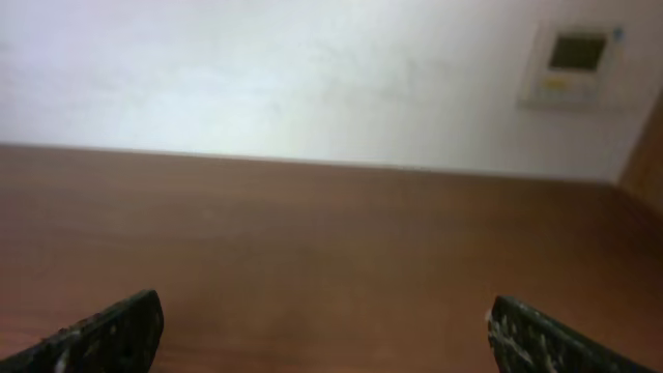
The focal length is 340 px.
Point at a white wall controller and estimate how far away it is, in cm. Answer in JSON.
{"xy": [574, 51], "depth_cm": 52.7}
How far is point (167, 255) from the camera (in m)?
0.378
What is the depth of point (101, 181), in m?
0.515
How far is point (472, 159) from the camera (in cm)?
62.9
